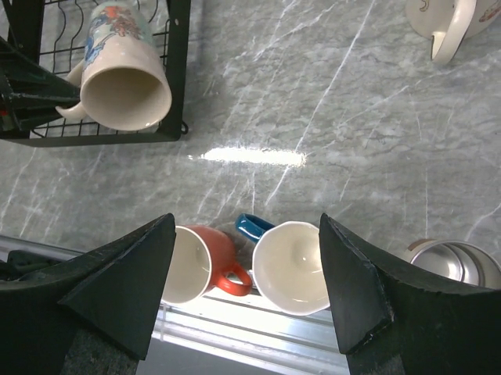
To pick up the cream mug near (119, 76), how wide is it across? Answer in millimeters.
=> Approximately 90 mm.
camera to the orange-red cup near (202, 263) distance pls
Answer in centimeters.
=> Approximately 41.4 cm.
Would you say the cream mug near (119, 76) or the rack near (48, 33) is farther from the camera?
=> The rack.
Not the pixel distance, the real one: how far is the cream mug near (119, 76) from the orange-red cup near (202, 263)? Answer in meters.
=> Approximately 0.253 m.
